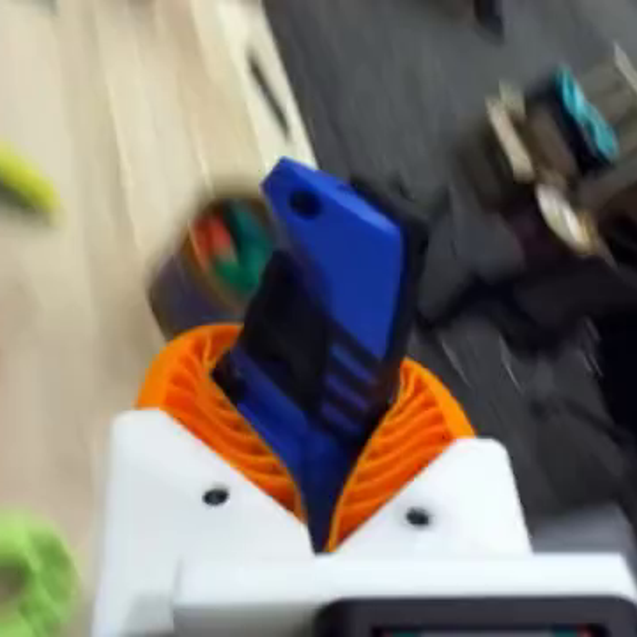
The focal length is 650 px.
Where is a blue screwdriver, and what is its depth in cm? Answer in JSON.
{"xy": [324, 345], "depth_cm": 17.1}
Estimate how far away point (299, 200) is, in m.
0.17
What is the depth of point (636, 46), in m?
4.44
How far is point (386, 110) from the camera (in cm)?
328.8
